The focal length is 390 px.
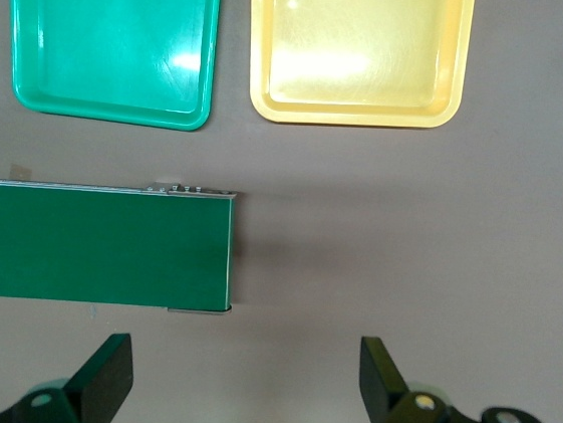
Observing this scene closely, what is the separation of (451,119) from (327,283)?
0.927ft

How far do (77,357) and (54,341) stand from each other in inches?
1.69

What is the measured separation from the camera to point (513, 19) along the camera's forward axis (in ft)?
1.589

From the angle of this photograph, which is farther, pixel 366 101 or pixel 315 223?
pixel 315 223

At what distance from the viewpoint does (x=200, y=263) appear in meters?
0.493

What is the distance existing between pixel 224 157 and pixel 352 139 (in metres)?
0.175

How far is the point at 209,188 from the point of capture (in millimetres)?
537

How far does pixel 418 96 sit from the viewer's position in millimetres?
508

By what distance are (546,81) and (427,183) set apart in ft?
0.647

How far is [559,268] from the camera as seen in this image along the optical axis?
0.564 m

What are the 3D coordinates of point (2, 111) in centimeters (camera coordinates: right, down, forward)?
(-37.7, -13.6, 51.1)

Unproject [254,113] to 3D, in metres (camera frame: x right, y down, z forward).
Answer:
(-0.036, -0.131, 0.513)

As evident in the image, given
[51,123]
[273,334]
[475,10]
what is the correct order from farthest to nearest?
[273,334]
[51,123]
[475,10]

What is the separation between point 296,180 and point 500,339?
394 mm

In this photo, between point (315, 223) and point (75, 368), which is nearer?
point (315, 223)

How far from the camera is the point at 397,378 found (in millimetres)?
119

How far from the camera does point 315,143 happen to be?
1.712 feet

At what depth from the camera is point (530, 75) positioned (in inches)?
19.72

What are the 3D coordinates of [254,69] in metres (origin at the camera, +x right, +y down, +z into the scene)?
(-0.035, -0.180, 0.490)

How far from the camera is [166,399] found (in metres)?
0.618

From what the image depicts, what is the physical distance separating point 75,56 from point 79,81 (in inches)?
1.25

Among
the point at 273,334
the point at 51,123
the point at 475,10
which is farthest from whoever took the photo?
the point at 273,334

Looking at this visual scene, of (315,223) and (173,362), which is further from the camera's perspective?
(173,362)
